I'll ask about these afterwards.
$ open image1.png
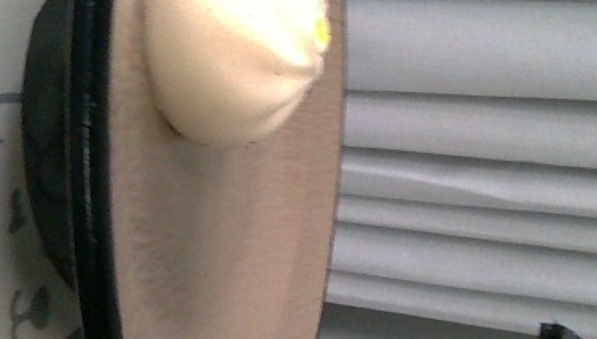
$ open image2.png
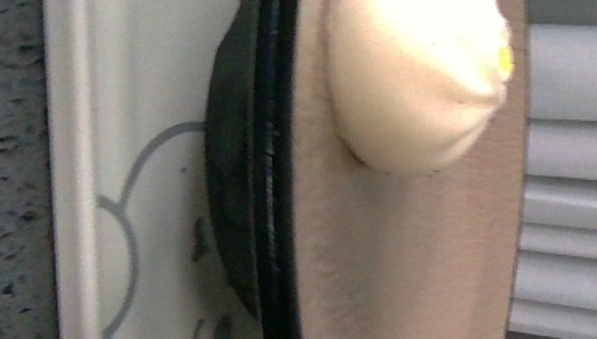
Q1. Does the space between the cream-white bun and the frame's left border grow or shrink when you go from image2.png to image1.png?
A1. shrink

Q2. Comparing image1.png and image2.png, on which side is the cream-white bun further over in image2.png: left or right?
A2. right

